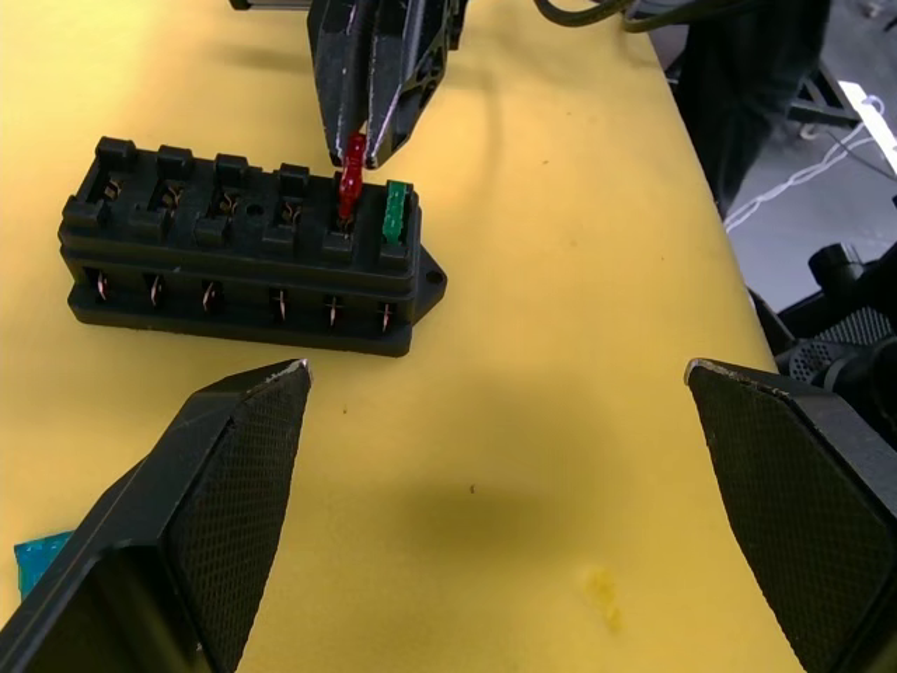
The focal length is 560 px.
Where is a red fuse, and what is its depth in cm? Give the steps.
Position in the image: (351, 166)
Edge pixels: (347, 222), (355, 133)
Span in the image = √((355 − 347)² + (222 − 133)²) = 89 px
Actual span ≈ 2.3 cm
Distance = focal length × actual span ÷ span in the image = 560 × 2.3 ÷ 89 = 14.5 cm
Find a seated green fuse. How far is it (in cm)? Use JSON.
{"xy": [398, 212], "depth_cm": 15.0}
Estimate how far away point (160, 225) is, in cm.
13.8
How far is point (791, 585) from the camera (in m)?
0.073
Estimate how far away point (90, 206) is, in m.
0.137
